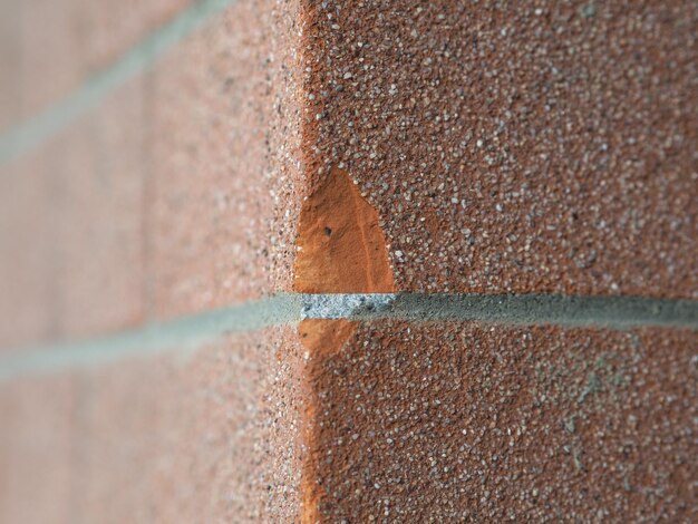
<question>How far back from the lens is the brick located at (x=100, y=216)?</question>
<answer>31.1 cm</answer>
